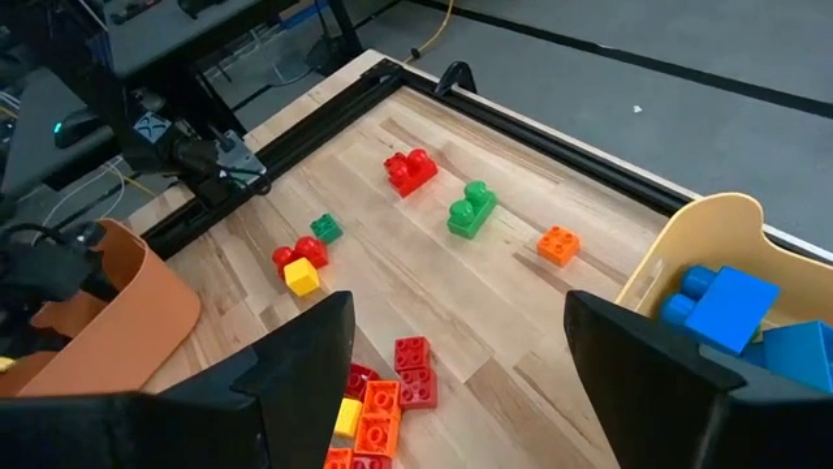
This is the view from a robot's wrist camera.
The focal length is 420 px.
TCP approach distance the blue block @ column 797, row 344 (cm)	14.9
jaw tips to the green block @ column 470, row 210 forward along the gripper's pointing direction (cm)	37.3
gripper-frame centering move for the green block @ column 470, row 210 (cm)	right by 4.1 / down by 8.9
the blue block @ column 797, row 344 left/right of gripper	right
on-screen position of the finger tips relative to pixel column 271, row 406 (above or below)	above
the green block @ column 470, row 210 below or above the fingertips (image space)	above
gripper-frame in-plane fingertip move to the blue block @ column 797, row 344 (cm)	right by 24.7 / down by 11.7
